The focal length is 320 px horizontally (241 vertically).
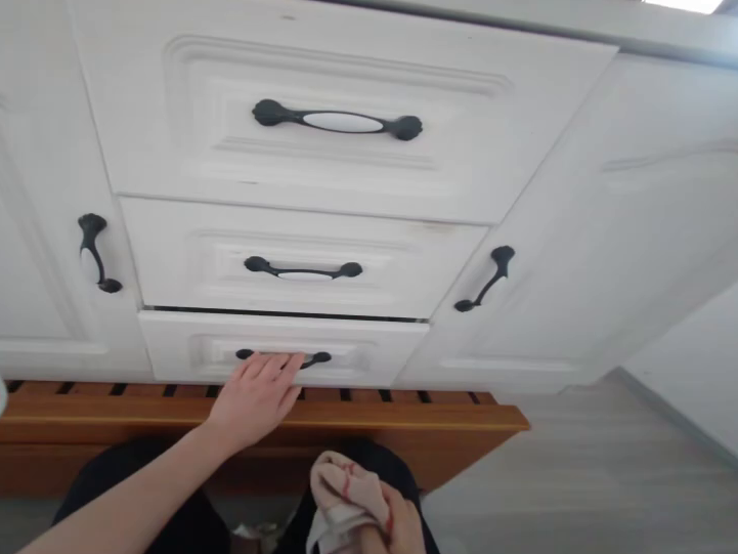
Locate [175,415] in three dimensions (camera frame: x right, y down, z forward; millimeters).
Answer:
(-321, 306, 506)

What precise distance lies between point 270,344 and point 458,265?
0.30 meters

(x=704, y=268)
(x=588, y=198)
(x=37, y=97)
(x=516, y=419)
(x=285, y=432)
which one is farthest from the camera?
(x=516, y=419)

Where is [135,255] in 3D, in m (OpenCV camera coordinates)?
(-0.265, -0.031, 0.316)

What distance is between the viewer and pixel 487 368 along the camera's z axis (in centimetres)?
66.6

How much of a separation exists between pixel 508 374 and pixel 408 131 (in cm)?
64.3

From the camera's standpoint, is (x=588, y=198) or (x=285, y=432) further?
(x=285, y=432)

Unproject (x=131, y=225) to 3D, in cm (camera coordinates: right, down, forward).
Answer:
(-24.6, -7.0, 28.5)

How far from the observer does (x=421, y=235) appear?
37.3cm

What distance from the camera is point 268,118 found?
222 millimetres

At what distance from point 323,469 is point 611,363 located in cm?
63.9

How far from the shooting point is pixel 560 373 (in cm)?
74.2

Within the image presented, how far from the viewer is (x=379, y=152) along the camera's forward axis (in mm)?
272

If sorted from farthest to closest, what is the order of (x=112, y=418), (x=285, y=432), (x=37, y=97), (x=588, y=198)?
(x=285, y=432), (x=112, y=418), (x=588, y=198), (x=37, y=97)

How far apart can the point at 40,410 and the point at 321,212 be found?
0.62 metres

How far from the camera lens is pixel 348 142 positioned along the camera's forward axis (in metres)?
0.26

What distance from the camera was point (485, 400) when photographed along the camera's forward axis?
0.74 m

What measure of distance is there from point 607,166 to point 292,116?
1.057 feet

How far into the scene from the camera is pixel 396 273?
41.5cm

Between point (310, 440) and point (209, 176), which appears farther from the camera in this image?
point (310, 440)

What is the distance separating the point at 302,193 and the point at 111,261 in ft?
0.82

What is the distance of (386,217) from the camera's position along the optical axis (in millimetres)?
341
